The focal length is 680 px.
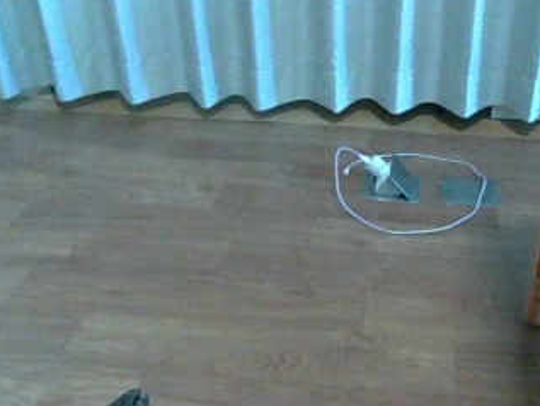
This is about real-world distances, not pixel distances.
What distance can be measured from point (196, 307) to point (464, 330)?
0.405m

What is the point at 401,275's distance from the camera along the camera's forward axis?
1098 millimetres

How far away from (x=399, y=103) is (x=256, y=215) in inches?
22.38

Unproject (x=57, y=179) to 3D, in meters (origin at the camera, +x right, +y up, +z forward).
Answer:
(-0.425, 0.042, 1.458)

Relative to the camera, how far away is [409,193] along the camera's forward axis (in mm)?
1365

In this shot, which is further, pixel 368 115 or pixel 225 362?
pixel 368 115

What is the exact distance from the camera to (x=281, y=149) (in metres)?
1.570

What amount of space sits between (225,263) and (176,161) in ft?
1.427

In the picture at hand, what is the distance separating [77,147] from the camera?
159.8cm

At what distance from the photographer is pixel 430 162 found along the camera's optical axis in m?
1.493

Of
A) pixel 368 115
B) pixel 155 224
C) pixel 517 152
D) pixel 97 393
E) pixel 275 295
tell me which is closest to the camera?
pixel 97 393

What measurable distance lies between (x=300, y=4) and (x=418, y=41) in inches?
11.23

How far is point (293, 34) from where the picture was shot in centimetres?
165.2

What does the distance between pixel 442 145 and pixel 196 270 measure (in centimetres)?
72.7

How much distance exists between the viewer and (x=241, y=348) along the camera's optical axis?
957 millimetres

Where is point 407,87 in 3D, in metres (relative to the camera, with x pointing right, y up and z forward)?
(0.337, 0.278, 1.659)

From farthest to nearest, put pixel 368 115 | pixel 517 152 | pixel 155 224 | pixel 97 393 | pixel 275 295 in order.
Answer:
pixel 368 115 → pixel 517 152 → pixel 155 224 → pixel 275 295 → pixel 97 393

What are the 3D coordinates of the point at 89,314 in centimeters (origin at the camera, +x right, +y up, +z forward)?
(-26.6, -16.8, 104.4)

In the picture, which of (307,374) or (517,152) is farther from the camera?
(517,152)

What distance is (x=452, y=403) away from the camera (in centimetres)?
83.4

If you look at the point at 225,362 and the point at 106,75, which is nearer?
the point at 225,362

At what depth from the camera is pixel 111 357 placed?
0.956 meters

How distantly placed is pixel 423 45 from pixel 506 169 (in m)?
0.372
